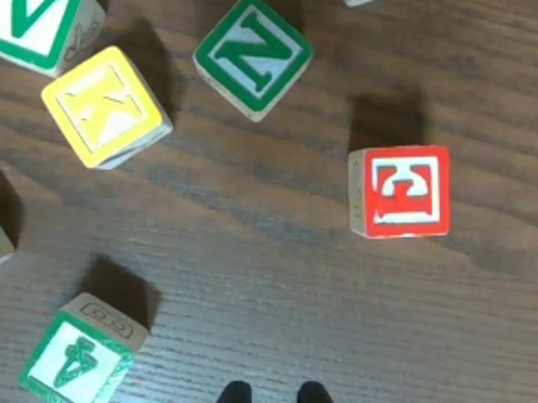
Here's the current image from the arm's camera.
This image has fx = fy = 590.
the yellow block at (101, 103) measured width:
1.2 in.
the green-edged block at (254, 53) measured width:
1.2 in.
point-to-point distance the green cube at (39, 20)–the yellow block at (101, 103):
1.3 in.
